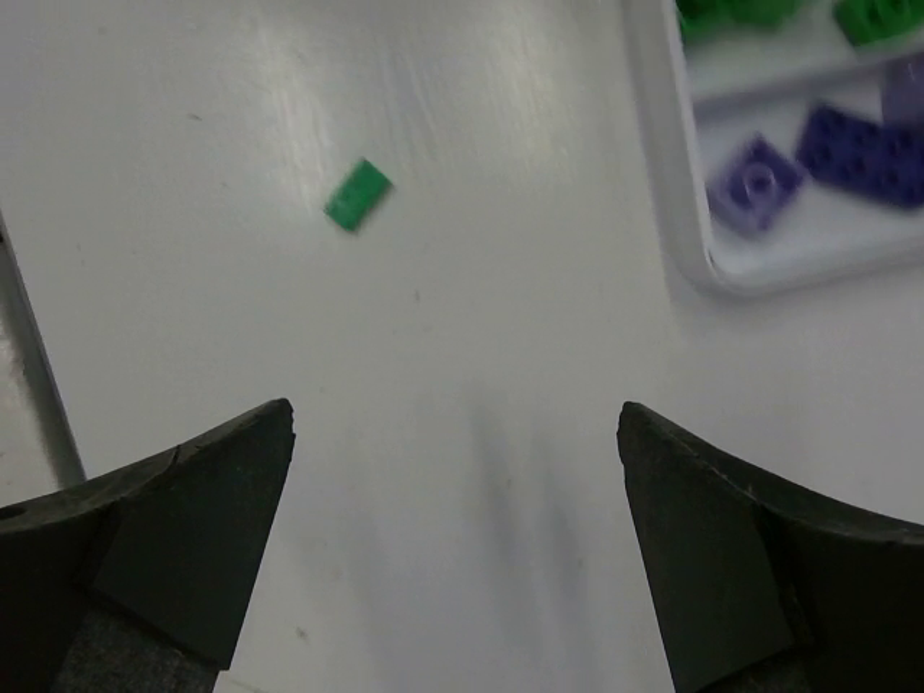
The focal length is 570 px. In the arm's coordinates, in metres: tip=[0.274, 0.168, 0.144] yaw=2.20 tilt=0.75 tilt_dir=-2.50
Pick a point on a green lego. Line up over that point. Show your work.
Green lego: at (358, 195)
Spot straight below the gripper: (469, 345)
Offset right in the image ≈ -0.052 m
Offset up in the image ≈ 0.073 m
Image right, in the arm's axes = (cos(yaw), sin(yaw)) = (cos(2.20), sin(2.20)) = (-0.589, 0.808)
Image up, in the arm's axes = (-sin(yaw), cos(yaw)) = (-0.808, -0.589)
Move = offset right × image right + offset up × image up = -0.052 × (-0.589, 0.808) + 0.073 × (-0.808, -0.589) = (-0.028, -0.085) m
Goal = tip + move = (0.274, 0.168) + (-0.028, -0.085) = (0.246, 0.083) m
Length of the move = √((-0.028)² + (-0.085)²) = 0.089 m
Lined up to begin with (within 0.02 m)? 0.089 ≥ 0.02, so no
